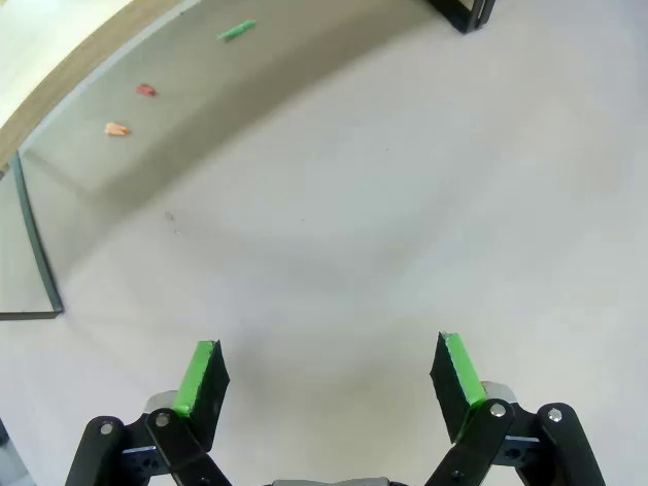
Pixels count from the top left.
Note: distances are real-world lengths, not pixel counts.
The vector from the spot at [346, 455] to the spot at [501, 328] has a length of 13.5 centimeters.
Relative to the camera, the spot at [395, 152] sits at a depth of 24.3 centimeters.
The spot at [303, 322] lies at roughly 23.9 centimeters from the camera.
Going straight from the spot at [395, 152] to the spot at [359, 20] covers 11.6 centimeters.
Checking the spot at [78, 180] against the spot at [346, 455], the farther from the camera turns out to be the spot at [78, 180].
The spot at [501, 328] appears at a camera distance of 22.5 centimeters.
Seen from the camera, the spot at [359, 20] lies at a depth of 25.5 centimeters.
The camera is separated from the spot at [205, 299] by 24.8 centimeters.
